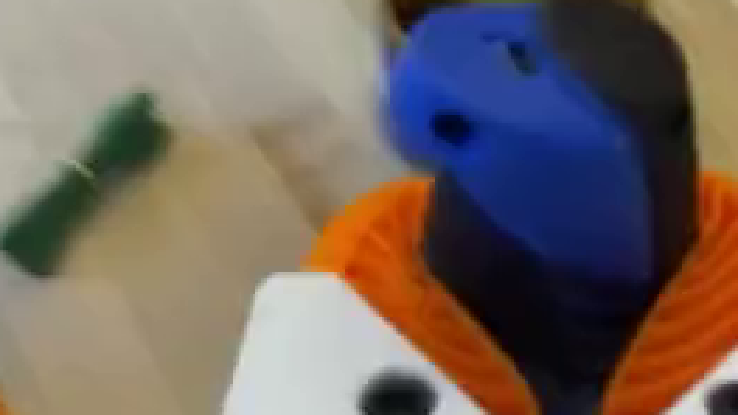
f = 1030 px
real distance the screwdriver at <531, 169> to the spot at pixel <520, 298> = 1.0 in.
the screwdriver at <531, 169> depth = 5.8 in.
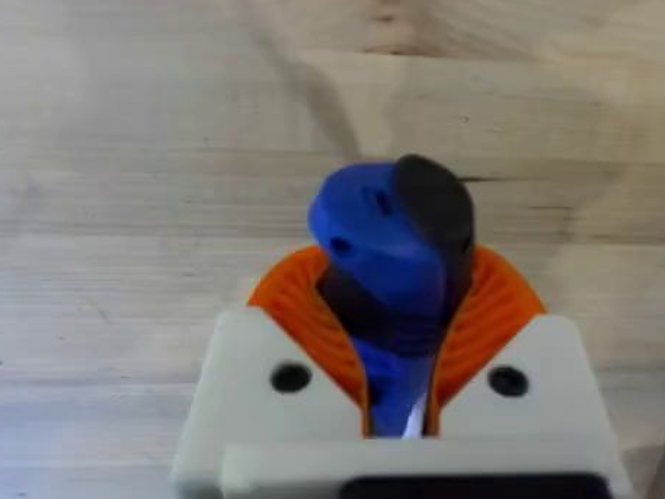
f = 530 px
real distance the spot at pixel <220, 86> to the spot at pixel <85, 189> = 3.3 in.
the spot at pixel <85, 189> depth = 10.7 in.
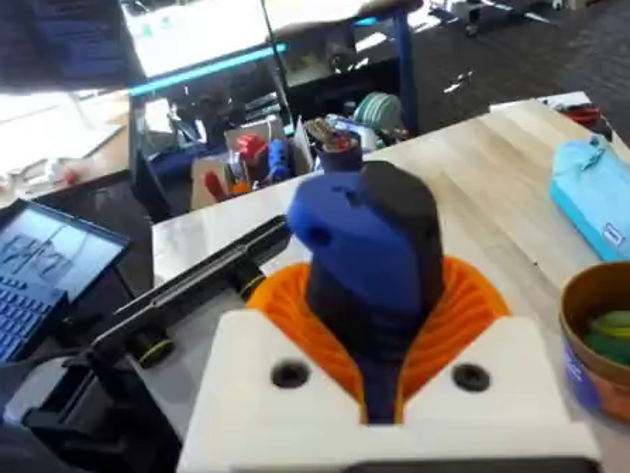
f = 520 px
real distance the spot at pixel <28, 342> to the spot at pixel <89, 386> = 17.5 in.
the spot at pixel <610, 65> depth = 113.7 in.
